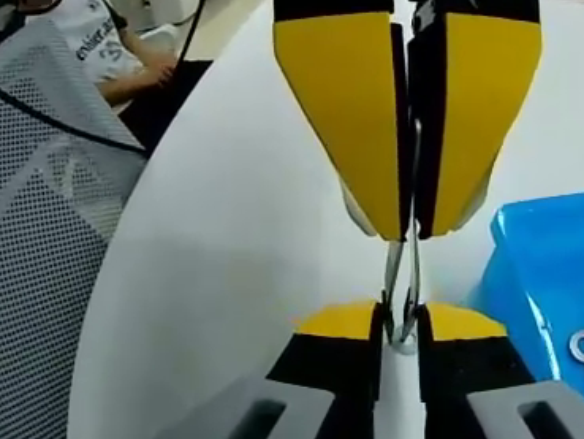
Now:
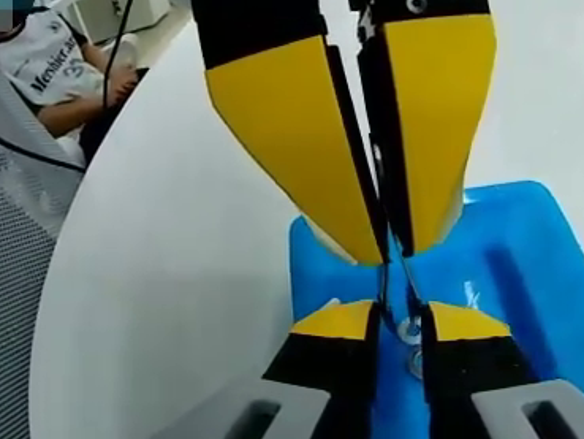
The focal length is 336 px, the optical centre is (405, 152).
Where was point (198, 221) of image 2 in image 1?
[316, 210]
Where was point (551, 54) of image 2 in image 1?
out of view
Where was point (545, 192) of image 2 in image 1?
out of view
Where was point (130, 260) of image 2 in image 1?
[225, 251]
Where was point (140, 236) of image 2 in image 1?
[236, 225]
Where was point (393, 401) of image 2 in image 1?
hidden
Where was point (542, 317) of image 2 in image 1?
out of view
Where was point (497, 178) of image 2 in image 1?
out of view
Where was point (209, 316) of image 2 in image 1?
hidden
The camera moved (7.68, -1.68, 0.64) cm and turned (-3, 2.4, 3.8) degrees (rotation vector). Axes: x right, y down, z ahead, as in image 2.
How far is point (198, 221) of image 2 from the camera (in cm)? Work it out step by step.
In image 1: (316, 210)
Lens distortion: too large to triangulate
Depth ~ 18.9 cm
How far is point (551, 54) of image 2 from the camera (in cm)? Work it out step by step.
In image 1: out of view, so can't triangulate
Depth ~ 38.4 cm
